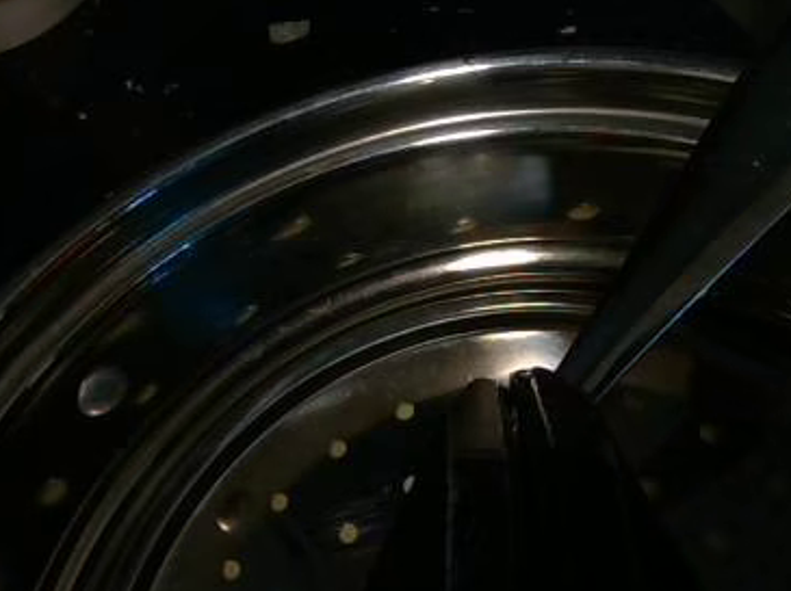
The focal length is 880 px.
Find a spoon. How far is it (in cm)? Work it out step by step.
Location: (748, 169)
Edge pixels: (701, 141), (781, 217)
Span in pixels = sqrt((781 - 701)**2 + (217 - 141)**2) = 110 px
Real span ~ 1.4 cm
Distance = focal length * real span / span in pixels = 880 * 1.4 / 110 = 11.2 cm
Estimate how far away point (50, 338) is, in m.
0.141
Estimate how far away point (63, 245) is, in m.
0.141
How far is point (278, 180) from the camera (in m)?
0.149
